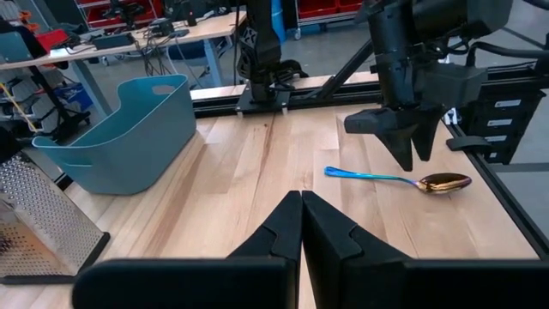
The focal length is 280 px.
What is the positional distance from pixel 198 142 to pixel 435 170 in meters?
0.453

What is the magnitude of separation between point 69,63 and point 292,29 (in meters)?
2.949

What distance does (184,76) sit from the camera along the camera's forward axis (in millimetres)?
599

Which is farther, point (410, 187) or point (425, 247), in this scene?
point (410, 187)

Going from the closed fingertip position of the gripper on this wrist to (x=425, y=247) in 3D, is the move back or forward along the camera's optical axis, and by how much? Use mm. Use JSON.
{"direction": "forward", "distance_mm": 217}

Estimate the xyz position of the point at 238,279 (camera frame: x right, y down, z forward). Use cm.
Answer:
(-0.5, 1.6, 3.5)

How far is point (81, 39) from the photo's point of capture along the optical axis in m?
2.339

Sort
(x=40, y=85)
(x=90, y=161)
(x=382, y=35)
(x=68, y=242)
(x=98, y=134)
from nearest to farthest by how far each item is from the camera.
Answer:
(x=382, y=35) < (x=68, y=242) < (x=90, y=161) < (x=98, y=134) < (x=40, y=85)

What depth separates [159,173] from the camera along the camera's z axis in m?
0.512

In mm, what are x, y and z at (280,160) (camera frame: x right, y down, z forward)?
(8, 7, 505)

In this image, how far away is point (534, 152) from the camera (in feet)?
5.215

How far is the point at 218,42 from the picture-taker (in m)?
2.337

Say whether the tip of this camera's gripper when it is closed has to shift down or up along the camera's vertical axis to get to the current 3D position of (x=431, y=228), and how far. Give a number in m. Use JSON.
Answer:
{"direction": "down", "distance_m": 0.071}

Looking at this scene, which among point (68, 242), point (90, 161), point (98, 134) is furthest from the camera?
point (98, 134)

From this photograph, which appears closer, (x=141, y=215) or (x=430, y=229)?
(x=430, y=229)

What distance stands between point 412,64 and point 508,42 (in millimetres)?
3594

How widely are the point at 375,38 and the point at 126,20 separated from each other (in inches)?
111.36

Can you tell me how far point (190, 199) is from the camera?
459mm

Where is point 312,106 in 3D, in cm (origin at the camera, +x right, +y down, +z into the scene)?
(8.3, -11.8, 64.5)

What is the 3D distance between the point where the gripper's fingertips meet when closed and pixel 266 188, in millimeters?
345

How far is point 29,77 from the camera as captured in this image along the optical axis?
2.456m

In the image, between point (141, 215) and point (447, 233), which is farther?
point (141, 215)

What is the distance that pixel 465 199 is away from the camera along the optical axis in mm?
372

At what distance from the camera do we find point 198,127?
65.7cm

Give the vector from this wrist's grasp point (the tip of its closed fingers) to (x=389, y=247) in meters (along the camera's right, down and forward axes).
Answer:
(0.016, 0.002, -0.046)

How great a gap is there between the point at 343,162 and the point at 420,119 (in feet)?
0.504

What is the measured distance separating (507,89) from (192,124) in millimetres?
670
